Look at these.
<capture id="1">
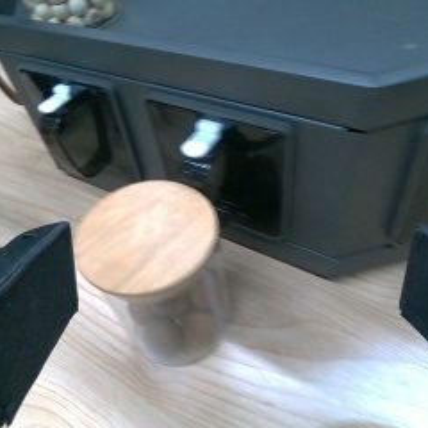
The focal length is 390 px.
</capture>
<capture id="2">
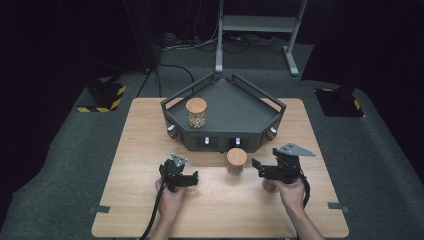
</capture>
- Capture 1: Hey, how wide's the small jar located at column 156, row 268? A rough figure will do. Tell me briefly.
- About 0.06 m.
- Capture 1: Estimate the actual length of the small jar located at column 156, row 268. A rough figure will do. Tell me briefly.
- 0.10 m.
